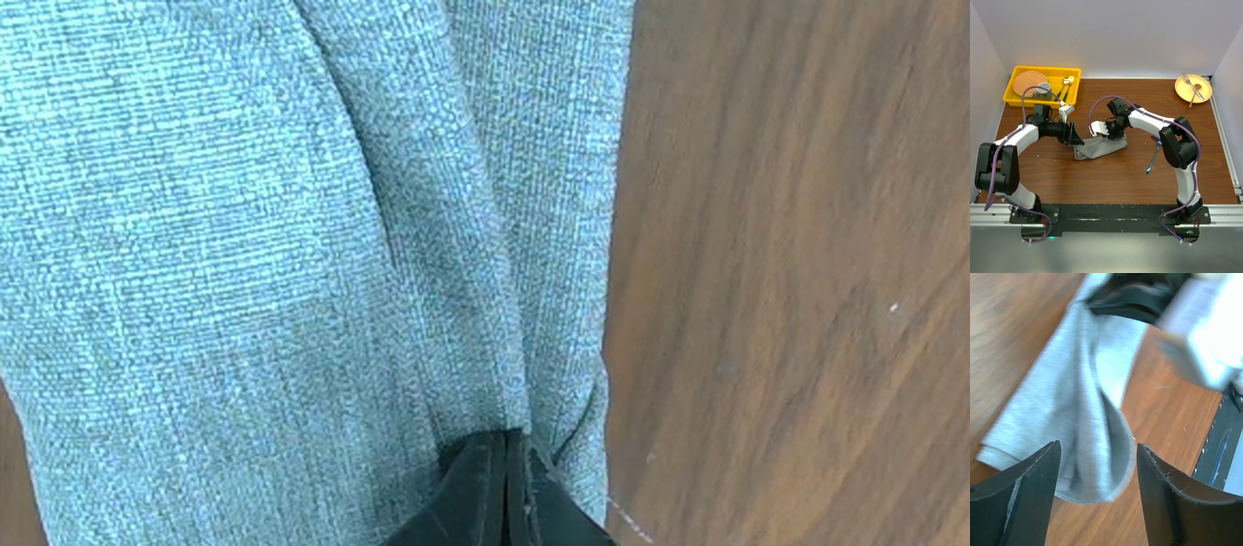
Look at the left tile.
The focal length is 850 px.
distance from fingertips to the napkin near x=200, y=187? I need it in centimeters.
From the fingertips, the distance to the napkin near x=200, y=187 comes to 6.7 cm.
